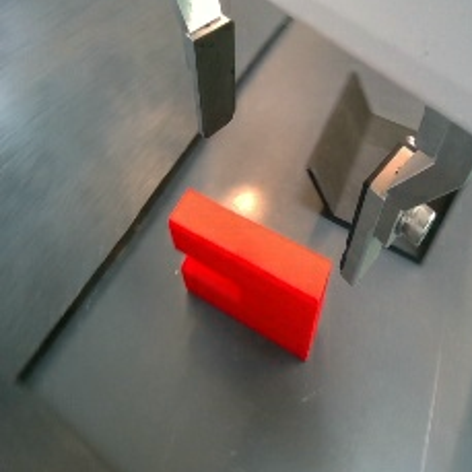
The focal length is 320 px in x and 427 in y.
(1) Please tell me how long the red block at (266, 281) is.
Solution: Around 10.1 cm long.
